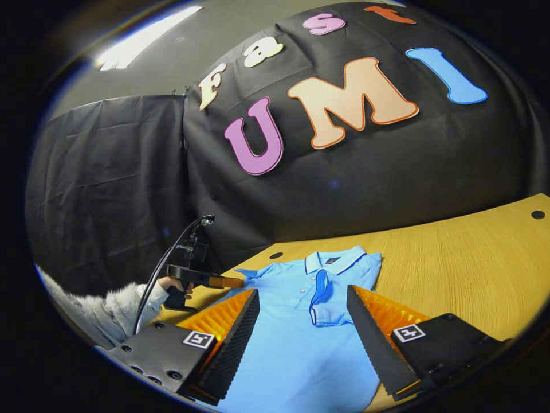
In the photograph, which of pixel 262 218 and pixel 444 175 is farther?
pixel 262 218

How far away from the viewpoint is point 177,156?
3.050 feet

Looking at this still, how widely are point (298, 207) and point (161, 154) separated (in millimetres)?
828

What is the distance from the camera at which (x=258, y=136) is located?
2.190 ft

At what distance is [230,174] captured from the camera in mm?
791

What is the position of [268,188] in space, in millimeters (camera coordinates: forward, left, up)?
(712, 26, 80)

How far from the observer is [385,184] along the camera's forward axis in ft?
1.541

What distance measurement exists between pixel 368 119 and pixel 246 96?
1.691 feet

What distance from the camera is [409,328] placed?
0.168 ft

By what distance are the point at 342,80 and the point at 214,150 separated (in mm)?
653

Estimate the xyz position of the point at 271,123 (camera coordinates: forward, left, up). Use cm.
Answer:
(61.6, 2.1, 34.9)

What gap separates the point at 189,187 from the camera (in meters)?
0.970

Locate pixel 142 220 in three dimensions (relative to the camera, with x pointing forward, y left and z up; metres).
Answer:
(0.718, 0.650, -0.069)

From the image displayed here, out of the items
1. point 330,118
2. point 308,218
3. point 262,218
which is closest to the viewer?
point 330,118

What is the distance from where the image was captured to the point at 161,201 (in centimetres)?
81.9

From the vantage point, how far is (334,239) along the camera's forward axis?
599 millimetres

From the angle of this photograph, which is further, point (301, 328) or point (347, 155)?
point (347, 155)

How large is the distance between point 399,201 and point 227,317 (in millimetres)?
551

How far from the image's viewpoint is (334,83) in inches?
17.85

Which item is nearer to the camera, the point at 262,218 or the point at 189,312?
the point at 189,312

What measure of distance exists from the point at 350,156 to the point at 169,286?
0.626m

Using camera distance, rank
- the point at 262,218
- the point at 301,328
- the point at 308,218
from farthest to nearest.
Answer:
1. the point at 262,218
2. the point at 308,218
3. the point at 301,328

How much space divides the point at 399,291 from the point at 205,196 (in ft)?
3.050
